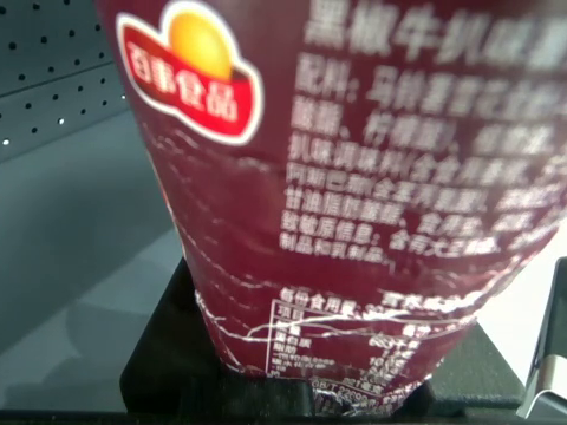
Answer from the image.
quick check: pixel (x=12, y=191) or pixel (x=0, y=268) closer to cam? pixel (x=0, y=268)
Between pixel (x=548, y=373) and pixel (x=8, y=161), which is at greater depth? pixel (x=548, y=373)
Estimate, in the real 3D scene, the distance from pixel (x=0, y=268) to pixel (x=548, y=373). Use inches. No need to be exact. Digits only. 19
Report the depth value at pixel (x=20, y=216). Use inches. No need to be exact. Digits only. 11
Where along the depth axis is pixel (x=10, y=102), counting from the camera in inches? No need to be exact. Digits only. 12
